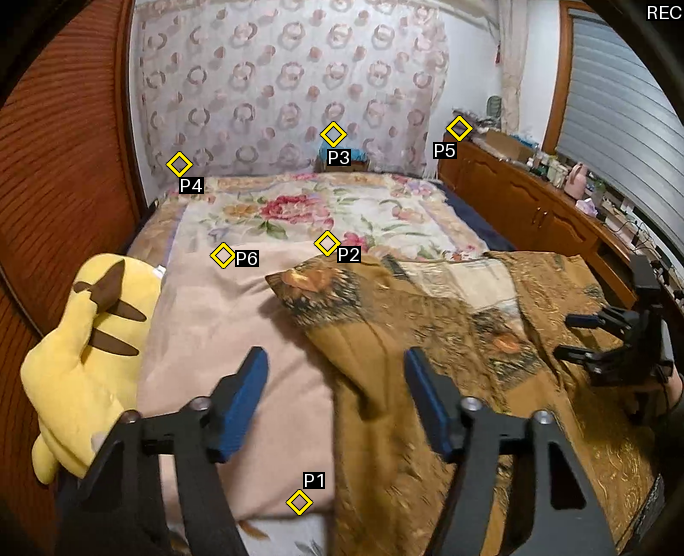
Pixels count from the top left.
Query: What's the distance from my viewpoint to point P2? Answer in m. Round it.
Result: 0.27
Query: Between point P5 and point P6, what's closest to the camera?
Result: point P6
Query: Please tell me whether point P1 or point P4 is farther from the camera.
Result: point P4
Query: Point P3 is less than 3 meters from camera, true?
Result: Yes
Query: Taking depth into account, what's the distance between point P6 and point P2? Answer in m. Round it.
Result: 0.11
